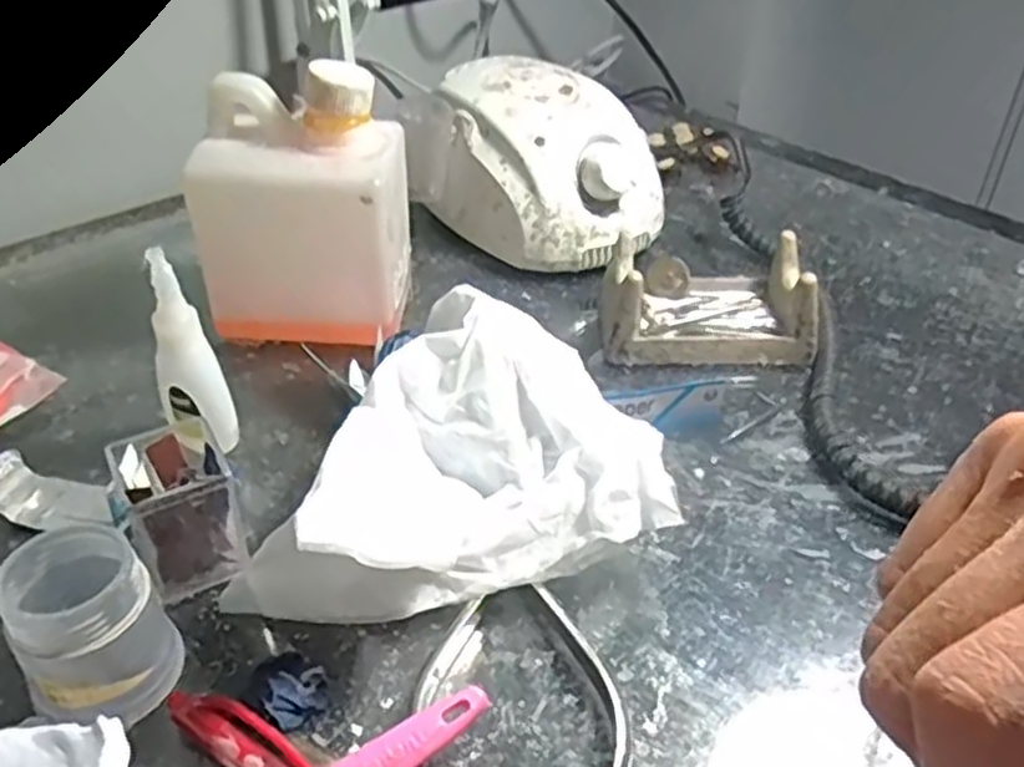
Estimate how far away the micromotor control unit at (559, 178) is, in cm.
49.4
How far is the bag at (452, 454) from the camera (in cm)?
31.8
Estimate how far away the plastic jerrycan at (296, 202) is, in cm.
40.5
